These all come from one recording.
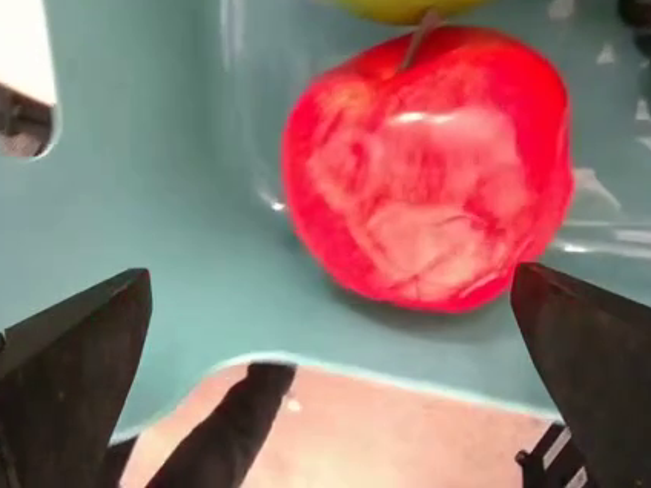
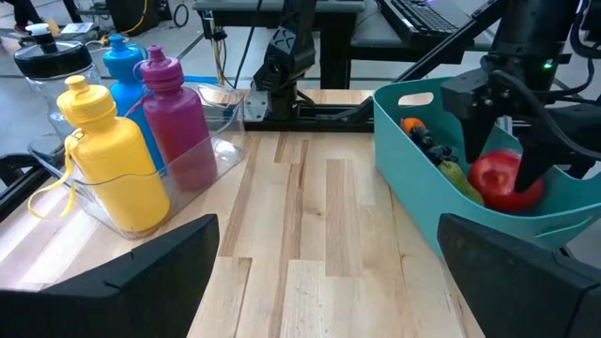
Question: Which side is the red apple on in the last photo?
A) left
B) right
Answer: B

